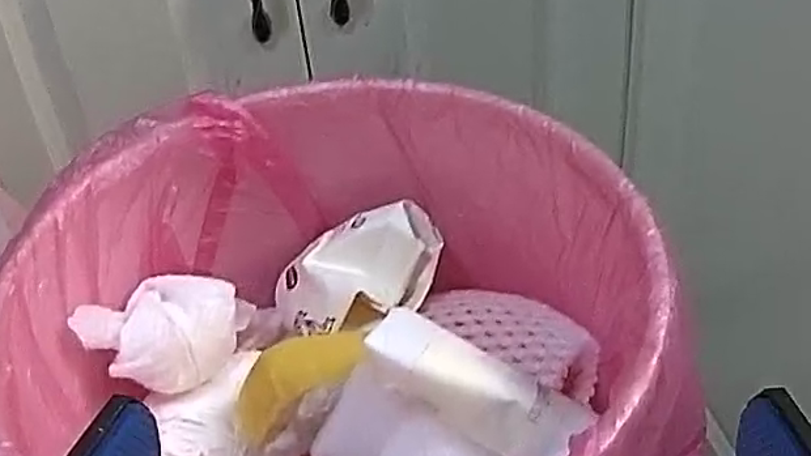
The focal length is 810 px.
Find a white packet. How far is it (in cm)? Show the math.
Position in the image: (478, 393)
Edge pixels: (452, 426), (492, 356)
Apparent size = √((492 - 452)² + (426 - 356)²) = 81 px
True size ≈ 2.7 cm
Distance = focal length × true size / apparent size = 810 × 2.7 / 81 = 27.0 cm
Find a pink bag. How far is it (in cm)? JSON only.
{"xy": [200, 187], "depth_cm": 35.0}
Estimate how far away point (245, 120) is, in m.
0.344
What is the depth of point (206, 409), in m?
0.319
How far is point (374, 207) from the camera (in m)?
0.379
